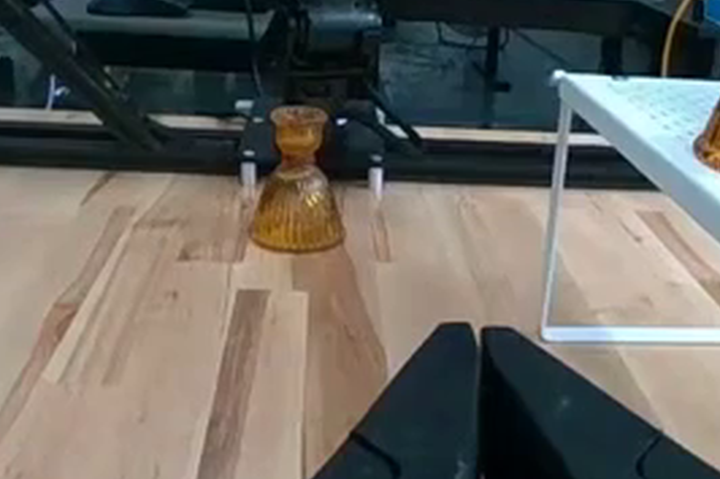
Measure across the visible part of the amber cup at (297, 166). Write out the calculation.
Real size ≈ 9.8 cm
Opposite edges: (297, 106), (297, 250)
Size in pixels = 250 - 106 = 144 px
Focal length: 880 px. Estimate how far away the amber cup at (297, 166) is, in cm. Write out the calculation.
Distance = focal length * real size / size in pixels = 880 * 9.8 / 144 = 59.9 cm
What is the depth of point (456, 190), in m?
0.75
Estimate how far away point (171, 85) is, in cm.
106.9
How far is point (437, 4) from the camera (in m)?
1.10
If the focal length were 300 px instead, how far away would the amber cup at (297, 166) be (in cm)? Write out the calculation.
Distance = focal length * real size / size in pixels = 300 * 9.8 / 144 = 20.4 cm
